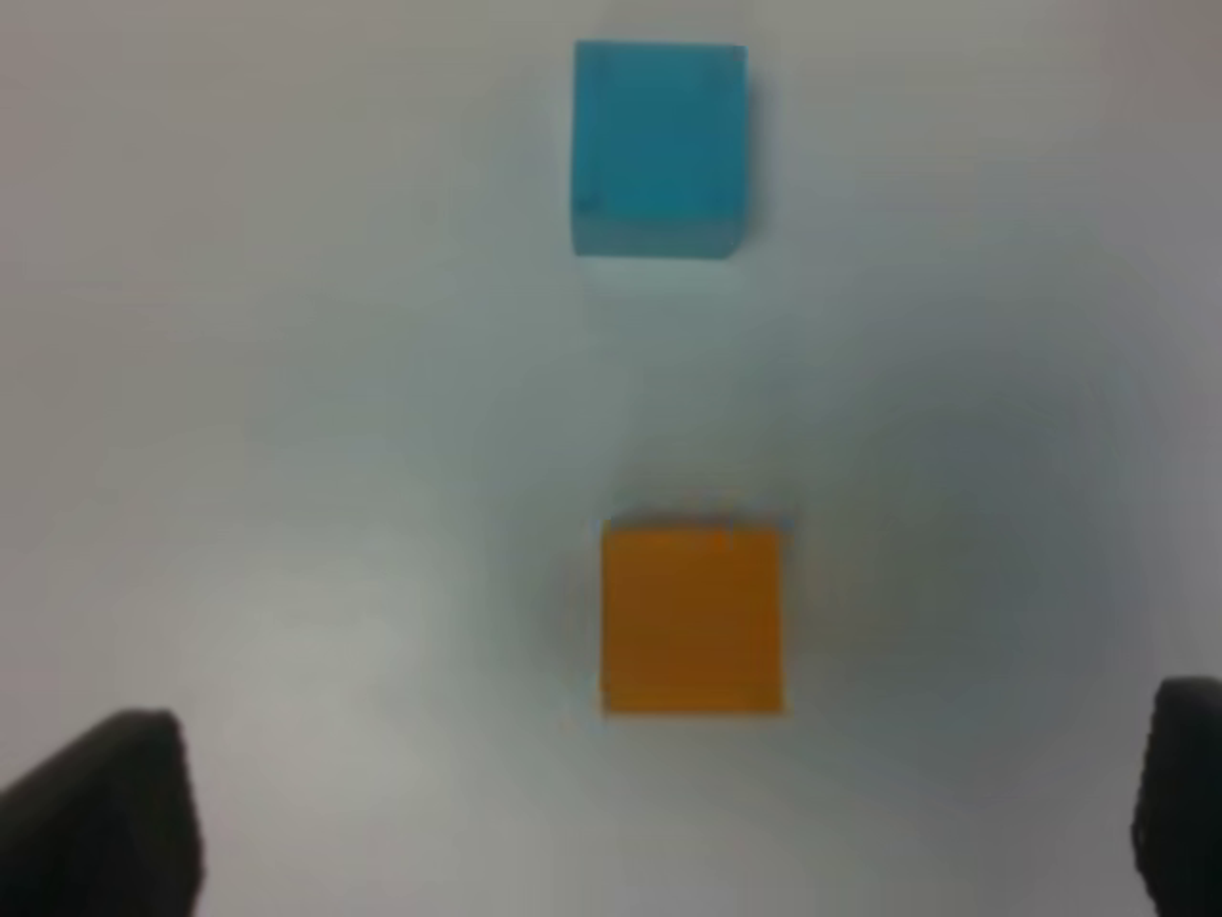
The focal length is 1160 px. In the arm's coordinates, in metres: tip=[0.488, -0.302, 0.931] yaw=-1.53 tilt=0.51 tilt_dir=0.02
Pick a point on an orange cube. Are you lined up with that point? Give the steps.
Orange cube: pixel (692, 616)
Going straight down, the gripper lands at: (598, 670)
Offset right in the picture ≈ 0.020 m
Offset up in the picture ≈ 0.011 m
Picture right, in the arm's axes = (cos(yaw), sin(yaw)) = (cos(-1.53), sin(-1.53)) = (0.041, -0.999)
Picture up, in the arm's axes = (-sin(yaw), cos(yaw)) = (0.999, 0.041)
Move = offset right · picture right + offset up · picture up = 0.020 · (0.041, -0.999) + 0.011 · (0.999, 0.041) = (0.012, -0.020) m
Goal = tip + move = (0.488, -0.302) + (0.012, -0.020) = (0.500, -0.322) m
Distance to move = √(0.012² + (-0.020)²) = 0.023 m
Lined up (within 0.02 m)? 0.023 ≥ 0.02, so no
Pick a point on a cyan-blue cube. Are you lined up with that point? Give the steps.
Cyan-blue cube: pixel (659, 146)
Going straight down, the gripper lands at: (598, 670)
Offset right in the picture ≈ 0.014 m
Offset up in the picture ≈ 0.114 m
Picture right, in the arm's axes = (cos(yaw), sin(yaw)) = (cos(-1.53), sin(-1.53)) = (0.041, -0.999)
Picture up, in the arm's axes = (-sin(yaw), cos(yaw)) = (0.999, 0.041)
Move = offset right · picture right + offset up · picture up = 0.014 · (0.041, -0.999) + 0.114 · (0.999, 0.041) = (0.114, -0.009) m
Goal = tip + move = (0.488, -0.302) + (0.114, -0.009) = (0.602, -0.311) m
Distance to move = √(0.114² + (-0.009)²) = 0.114 m
Lined up (within 0.02 m)? 0.114 ≥ 0.02, so no
